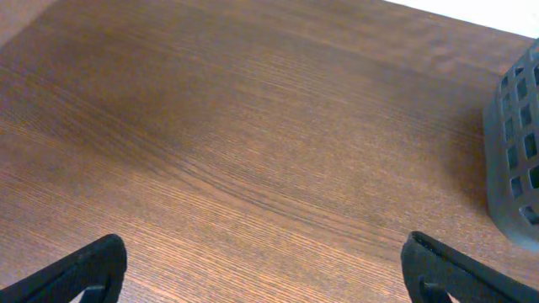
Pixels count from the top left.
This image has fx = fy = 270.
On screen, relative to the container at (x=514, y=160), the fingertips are lower.
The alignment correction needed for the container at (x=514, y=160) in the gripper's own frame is 9.7 inches to the right and 2.2 inches down.
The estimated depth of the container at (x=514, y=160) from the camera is 10.8 inches.
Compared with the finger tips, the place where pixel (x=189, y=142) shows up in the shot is higher.
